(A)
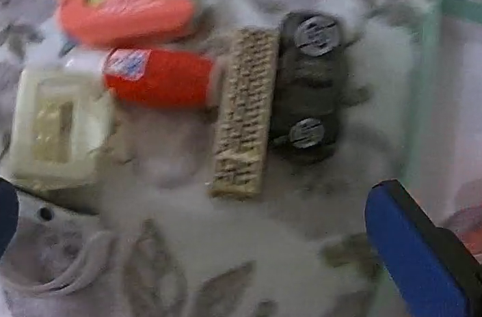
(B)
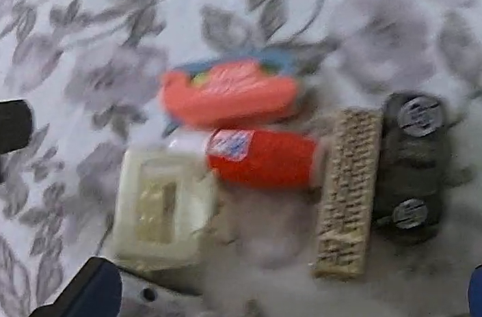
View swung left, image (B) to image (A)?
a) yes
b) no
b) no

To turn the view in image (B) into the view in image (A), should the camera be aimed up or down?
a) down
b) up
a) down

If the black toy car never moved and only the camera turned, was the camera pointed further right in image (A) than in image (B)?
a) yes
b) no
a) yes

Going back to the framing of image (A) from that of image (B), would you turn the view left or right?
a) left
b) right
b) right

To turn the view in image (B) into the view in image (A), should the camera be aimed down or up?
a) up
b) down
b) down

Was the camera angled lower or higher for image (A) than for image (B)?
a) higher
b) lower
b) lower

